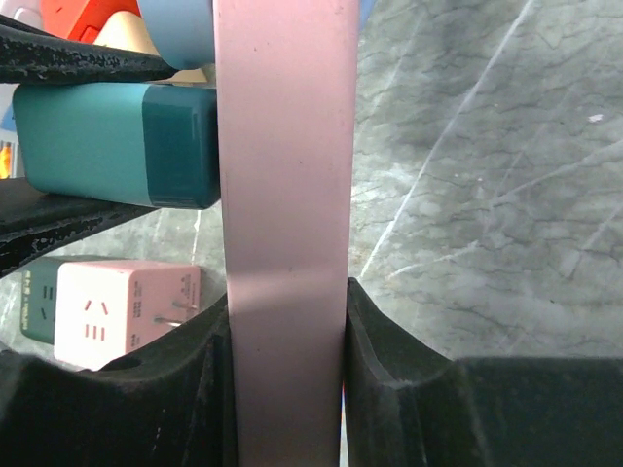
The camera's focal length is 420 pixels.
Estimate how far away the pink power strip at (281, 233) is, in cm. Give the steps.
Physical size ≈ 2.6 cm
Endpoints: (224, 233), (348, 233)
Size in pixels = 348 − 224 = 124 px
Depth = focal length × physical size ÷ size in pixels = 420 × 2.6 ÷ 124 = 8.8 cm
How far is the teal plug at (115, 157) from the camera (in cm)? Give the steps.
Physical size ≈ 2.5 cm
Endpoints: (115, 83), (115, 201)
Size in pixels = 201 − 83 = 118 px
Depth = focal length × physical size ÷ size in pixels = 420 × 2.5 ÷ 118 = 8.9 cm
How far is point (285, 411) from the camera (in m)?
0.105
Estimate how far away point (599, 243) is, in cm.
16.1
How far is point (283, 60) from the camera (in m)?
0.078
